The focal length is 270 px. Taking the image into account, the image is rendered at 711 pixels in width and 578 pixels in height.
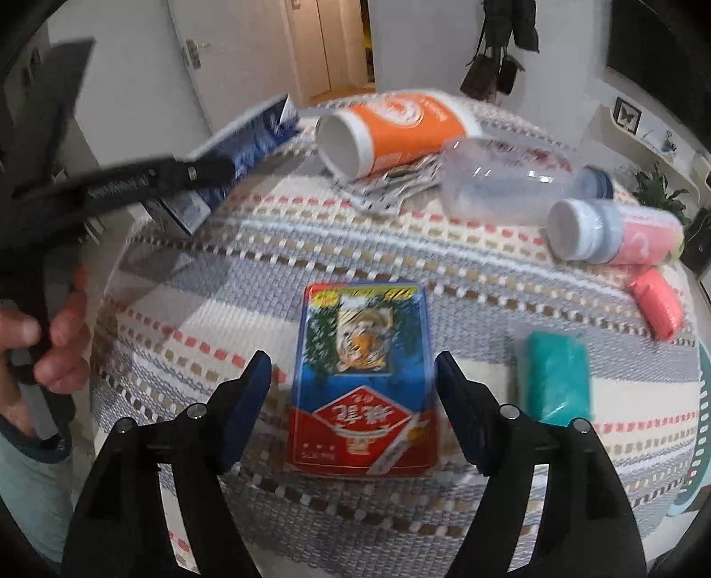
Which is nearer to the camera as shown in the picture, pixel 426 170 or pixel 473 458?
pixel 473 458

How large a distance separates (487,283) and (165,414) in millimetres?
204

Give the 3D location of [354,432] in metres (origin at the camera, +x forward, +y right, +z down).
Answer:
(0.096, 0.000, 0.056)

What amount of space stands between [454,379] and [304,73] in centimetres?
297.7

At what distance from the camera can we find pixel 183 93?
939mm

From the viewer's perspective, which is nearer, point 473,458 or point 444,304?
point 473,458

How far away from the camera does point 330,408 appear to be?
102mm

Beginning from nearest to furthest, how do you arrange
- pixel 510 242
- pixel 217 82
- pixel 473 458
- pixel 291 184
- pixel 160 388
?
pixel 473 458, pixel 160 388, pixel 510 242, pixel 291 184, pixel 217 82

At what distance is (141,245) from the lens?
0.655 ft

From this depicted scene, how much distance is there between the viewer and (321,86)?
242.1cm

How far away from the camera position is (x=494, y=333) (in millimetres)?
130

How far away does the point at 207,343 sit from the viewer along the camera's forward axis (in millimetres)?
141

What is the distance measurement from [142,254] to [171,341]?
111 mm

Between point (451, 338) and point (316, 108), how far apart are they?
0.325 m

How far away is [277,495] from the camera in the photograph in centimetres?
9.6

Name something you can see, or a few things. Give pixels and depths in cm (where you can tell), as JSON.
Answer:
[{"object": "orange paper cup", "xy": [390, 129], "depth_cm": 15.5}, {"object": "teal wad", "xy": [555, 378], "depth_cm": 9.0}, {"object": "pink wad", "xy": [658, 303]}, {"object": "striped woven cloth", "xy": [222, 320], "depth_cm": 14.8}, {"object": "pink bottle", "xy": [618, 231]}, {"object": "clear bottle", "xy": [506, 177]}]

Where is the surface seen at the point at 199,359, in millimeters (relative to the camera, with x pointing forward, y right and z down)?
(136, -90, 41)

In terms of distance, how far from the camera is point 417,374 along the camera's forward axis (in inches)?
4.21
